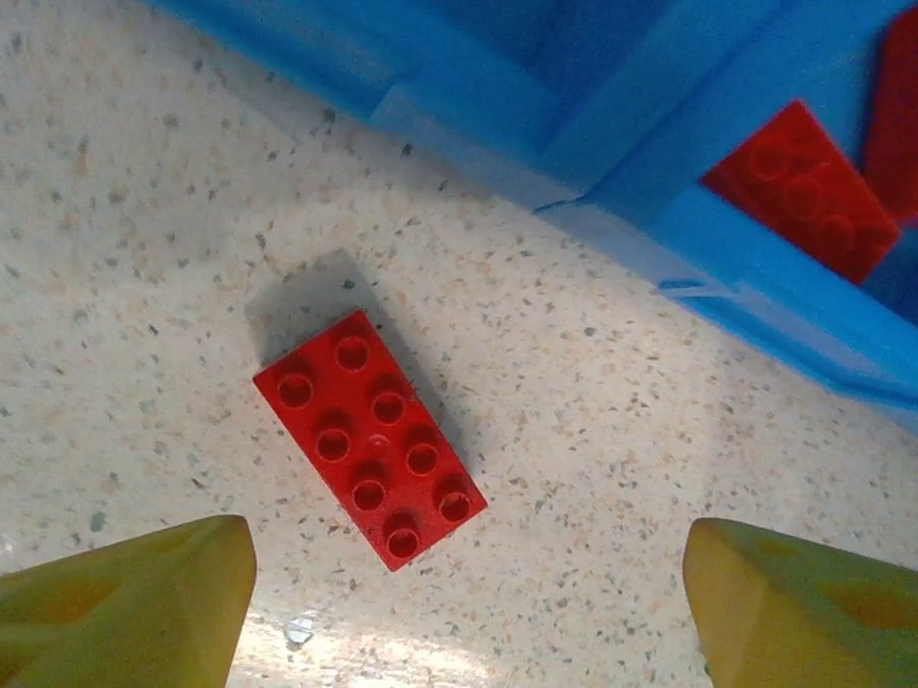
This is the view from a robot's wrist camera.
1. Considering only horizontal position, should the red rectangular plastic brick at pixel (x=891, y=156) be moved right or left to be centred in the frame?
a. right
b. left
b
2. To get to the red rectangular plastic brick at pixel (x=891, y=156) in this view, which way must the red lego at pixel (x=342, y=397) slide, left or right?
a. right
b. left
a
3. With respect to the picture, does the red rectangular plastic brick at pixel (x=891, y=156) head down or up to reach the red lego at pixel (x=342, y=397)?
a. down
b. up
a
